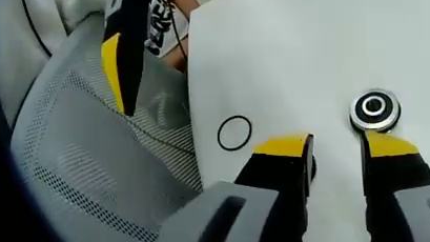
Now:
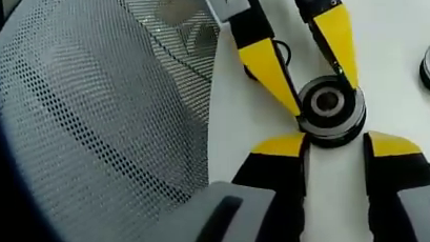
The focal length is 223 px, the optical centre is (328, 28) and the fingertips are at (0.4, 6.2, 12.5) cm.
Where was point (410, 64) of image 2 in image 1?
[342, 113]
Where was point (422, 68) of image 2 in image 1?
[350, 116]
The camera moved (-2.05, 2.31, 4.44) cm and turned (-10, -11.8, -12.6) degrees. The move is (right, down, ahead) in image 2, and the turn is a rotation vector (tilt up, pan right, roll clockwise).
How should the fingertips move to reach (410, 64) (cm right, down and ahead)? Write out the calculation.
In image 1: (342, 113)
Lens distortion: too large to triangulate
Depth by eye ≈ 15.4 cm
Right of the camera ≈ 6.0 cm
Down from the camera ≈ 2.6 cm
Offset = (right, down, depth) - fingertips = (6.0, 2.6, 15.4) - (0.4, 6.2, 12.5) = (5.6, -3.6, 2.9) cm
Between the fingers? no
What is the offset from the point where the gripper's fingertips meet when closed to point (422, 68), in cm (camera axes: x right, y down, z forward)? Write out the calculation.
In image 1: (350, 116)
Lens distortion: too large to triangulate
Depth by eye ≈ 13.7 cm
Right of the camera ≈ 6.2 cm
Down from the camera ≈ 2.6 cm
Offset = (right, down, depth) - fingertips = (6.2, 2.6, 13.7) - (0.4, 6.2, 12.5) = (5.8, -3.6, 1.2) cm
Between the fingers? no
